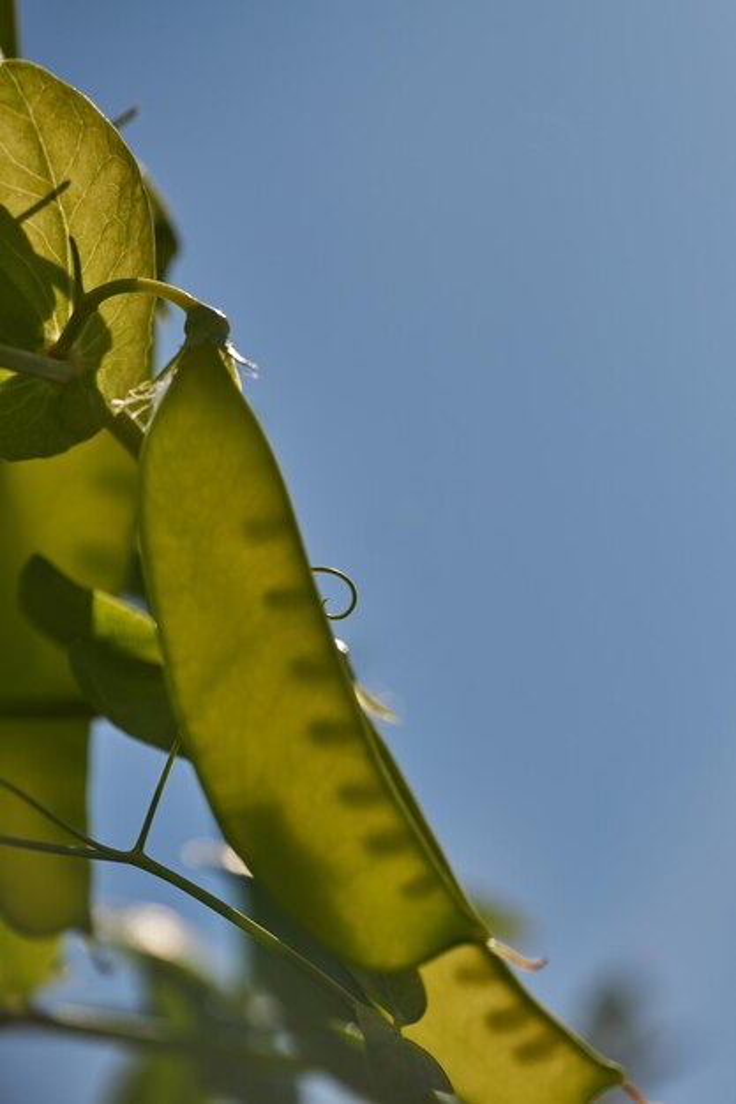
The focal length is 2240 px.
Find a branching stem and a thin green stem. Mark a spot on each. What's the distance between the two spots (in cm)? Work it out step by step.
Branching stem: pixel (156, 799), depth ~ 25.5 cm
Thin green stem: pixel (246, 926), depth ~ 24.1 cm
Gap in the image plane ~ 1.6 cm
Depth gap = 25.5 - 24.1 = 1.4 cm
Distance = sqrt(gap in the image plane**2 + depth gap**2) = sqrt(1.6**2 + 1.4**2) = 2.1 cm
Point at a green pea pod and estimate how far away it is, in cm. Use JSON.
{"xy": [279, 692], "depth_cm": 24.4}
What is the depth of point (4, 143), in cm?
24.0
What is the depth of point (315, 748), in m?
0.247
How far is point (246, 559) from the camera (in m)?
0.241
